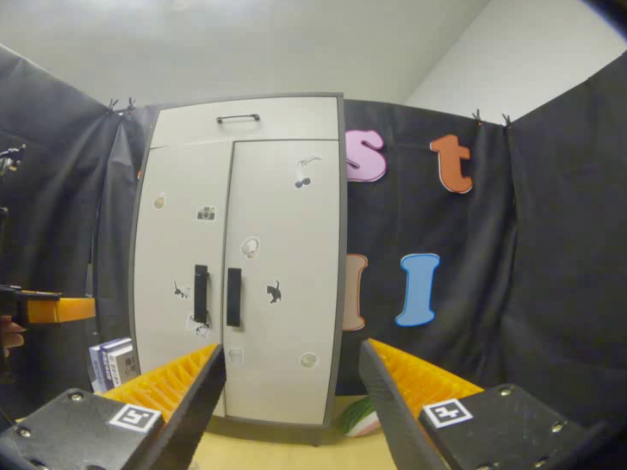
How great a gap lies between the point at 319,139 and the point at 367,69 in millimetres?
2371

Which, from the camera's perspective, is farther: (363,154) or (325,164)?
(363,154)

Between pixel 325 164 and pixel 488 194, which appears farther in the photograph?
pixel 488 194

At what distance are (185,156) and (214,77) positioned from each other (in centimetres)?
235.7

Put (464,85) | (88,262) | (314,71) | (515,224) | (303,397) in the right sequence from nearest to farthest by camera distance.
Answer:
1. (303,397)
2. (88,262)
3. (515,224)
4. (464,85)
5. (314,71)

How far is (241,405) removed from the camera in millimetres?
528

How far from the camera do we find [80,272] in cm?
74.4

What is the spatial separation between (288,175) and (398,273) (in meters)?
0.604

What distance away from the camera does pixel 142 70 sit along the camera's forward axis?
73.11 inches

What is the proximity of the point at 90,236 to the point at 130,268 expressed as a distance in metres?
0.460

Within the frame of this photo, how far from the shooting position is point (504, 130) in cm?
103.4

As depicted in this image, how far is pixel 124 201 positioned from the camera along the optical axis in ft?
2.918

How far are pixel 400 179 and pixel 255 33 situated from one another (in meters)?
1.977

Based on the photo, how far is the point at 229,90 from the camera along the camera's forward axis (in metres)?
2.505

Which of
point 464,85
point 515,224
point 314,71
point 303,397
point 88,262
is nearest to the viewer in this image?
point 303,397

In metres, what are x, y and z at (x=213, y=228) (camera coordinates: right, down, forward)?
(-0.225, -0.016, 0.592)

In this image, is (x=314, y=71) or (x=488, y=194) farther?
(x=314, y=71)

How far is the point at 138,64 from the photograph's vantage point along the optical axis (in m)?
1.759

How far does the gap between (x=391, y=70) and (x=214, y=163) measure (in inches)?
102.00

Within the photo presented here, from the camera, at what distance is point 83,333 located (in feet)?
2.468

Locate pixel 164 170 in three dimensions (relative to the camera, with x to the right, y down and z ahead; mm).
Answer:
(-379, -190, 613)

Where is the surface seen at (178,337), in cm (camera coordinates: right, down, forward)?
(-31.3, 28.0, 55.6)

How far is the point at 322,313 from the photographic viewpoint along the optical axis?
0.564 m
